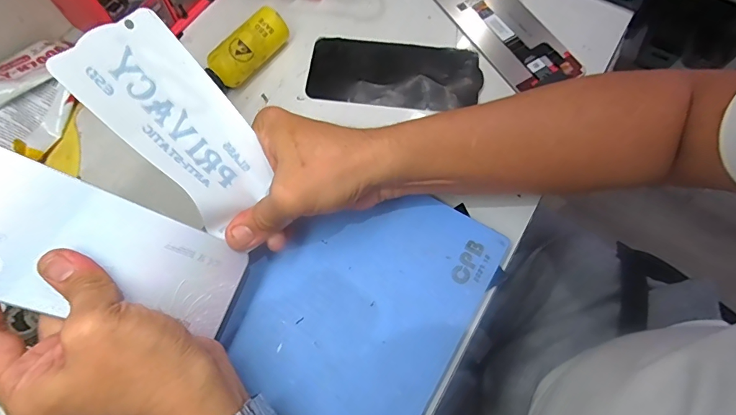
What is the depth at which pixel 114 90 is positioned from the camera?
0.831 feet

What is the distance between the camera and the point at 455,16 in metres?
0.42

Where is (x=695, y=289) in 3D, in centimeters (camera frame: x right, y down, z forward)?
(35.3, 8.8, 45.0)

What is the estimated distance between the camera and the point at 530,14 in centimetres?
42.0

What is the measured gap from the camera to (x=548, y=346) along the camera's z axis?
18.10 inches

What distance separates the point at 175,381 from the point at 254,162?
5.72 inches

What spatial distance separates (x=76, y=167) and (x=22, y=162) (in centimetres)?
15.5

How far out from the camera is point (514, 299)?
1.758 ft

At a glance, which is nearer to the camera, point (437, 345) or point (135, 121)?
point (135, 121)

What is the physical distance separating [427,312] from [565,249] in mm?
292

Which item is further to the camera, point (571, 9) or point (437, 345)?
point (571, 9)

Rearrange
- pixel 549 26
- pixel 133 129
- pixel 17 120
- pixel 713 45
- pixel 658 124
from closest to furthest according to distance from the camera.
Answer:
1. pixel 133 129
2. pixel 658 124
3. pixel 17 120
4. pixel 549 26
5. pixel 713 45

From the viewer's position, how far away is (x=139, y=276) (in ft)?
0.86

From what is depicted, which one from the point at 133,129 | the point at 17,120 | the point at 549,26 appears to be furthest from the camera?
the point at 549,26

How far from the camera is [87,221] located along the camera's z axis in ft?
0.82

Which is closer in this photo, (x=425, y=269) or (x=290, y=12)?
(x=425, y=269)

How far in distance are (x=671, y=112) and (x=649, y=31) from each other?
1.23 m

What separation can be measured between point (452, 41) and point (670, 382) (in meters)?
0.34

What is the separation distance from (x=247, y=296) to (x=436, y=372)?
0.15m

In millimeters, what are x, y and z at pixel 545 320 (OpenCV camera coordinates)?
(204, 129, 482)

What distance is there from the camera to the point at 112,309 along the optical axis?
216mm

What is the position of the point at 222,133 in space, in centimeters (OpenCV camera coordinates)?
(-10.0, -5.1, 28.8)

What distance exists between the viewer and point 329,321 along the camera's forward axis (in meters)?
0.32
